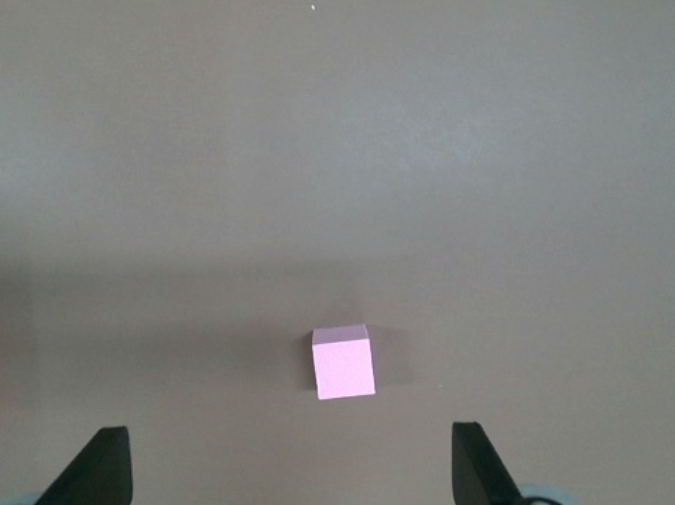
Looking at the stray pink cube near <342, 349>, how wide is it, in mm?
59 mm
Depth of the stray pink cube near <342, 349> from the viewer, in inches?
22.5 in
